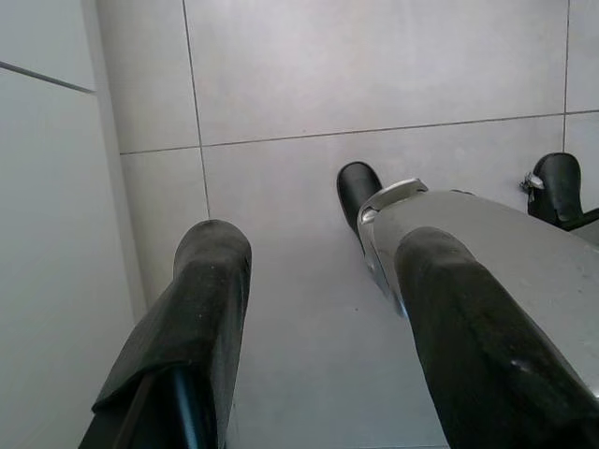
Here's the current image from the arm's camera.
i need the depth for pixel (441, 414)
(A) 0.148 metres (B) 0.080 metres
B
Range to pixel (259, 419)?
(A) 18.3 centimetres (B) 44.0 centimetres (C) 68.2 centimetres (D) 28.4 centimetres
C
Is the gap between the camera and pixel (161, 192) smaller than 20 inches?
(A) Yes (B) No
B
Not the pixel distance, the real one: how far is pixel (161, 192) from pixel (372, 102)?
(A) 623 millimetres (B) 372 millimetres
B
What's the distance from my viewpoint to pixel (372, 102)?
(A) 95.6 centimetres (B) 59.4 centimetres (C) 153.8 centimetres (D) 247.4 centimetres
B
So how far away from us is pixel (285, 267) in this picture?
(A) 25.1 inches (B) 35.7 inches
A
